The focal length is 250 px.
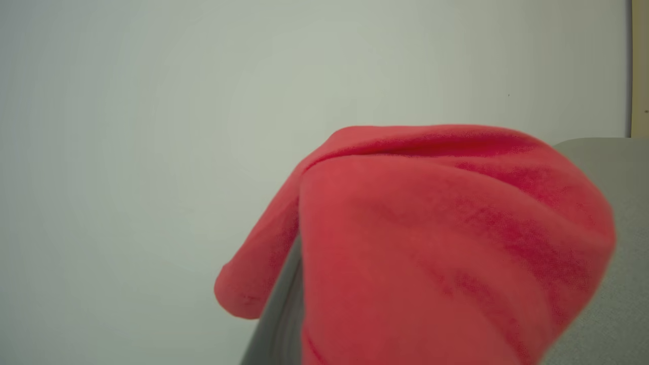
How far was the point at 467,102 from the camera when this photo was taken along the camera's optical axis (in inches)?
24.05

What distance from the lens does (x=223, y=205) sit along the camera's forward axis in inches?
17.86

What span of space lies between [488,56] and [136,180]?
31.04 inches

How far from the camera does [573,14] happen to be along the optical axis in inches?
26.38

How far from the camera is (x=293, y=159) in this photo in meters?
0.479

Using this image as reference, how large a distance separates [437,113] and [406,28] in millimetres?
202

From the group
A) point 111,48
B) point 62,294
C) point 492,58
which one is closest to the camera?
point 111,48

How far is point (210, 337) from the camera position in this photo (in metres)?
0.532

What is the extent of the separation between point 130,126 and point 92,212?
15.1 centimetres

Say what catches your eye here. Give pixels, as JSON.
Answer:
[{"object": "held garment", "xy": [431, 243]}]

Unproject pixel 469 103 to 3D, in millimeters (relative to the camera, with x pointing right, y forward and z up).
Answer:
(363, 614, 193)

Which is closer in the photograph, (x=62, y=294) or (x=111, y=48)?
(x=111, y=48)

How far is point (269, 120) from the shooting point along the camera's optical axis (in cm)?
44.1

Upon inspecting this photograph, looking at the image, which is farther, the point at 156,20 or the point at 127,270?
the point at 127,270

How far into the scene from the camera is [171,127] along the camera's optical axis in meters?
0.386

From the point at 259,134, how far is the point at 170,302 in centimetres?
37.0

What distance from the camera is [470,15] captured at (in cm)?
53.9

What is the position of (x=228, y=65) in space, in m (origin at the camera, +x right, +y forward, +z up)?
(-0.151, 0.391, 0.183)
